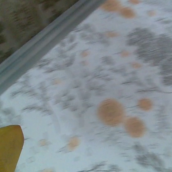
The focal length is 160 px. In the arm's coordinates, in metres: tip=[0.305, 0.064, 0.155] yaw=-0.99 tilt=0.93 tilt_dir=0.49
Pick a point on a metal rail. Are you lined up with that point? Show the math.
Metal rail: at (44, 39)
Going straight down, the gripper lands at: (90, 144)
Gap right in the image ~ -0.088 m
Gap up in the image ~ 0.181 m
Image right, in the arm's axes = (cos(yaw), sin(yaw)) = (cos(-0.99), sin(-0.99)) = (0.549, -0.836)
Image up, in the arm's axes = (-sin(yaw), cos(yaw)) = (0.836, 0.549)
Move = gap right * image right + gap up * image up = -0.088 * (0.549, -0.836) + 0.181 * (0.836, 0.549) = (0.103, 0.173) m
New position = tip + move = (0.305, 0.064) + (0.103, 0.173) = (0.408, 0.237) m
Length of the move = sqrt(0.103**2 + 0.173**2) = 0.201 m
Lined up (within 0.02 m)? 0.201 >= 0.02, so no
